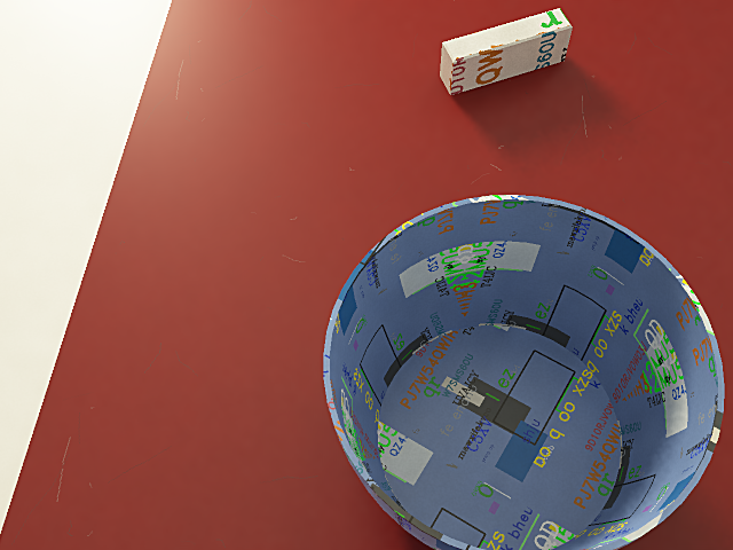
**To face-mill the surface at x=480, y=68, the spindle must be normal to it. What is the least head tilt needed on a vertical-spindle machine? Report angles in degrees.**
90 degrees

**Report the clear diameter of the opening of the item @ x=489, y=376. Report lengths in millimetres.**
107 mm

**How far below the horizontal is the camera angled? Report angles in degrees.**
61 degrees

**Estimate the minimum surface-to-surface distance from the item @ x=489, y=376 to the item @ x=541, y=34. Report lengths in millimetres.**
104 mm

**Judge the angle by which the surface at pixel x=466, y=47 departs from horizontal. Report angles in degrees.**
0 degrees

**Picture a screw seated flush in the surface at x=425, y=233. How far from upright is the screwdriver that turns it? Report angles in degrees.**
85 degrees

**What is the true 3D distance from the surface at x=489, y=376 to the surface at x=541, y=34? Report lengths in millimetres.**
150 mm

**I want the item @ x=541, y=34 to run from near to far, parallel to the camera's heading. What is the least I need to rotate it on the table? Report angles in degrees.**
71 degrees

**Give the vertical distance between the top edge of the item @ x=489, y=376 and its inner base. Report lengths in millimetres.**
61 mm

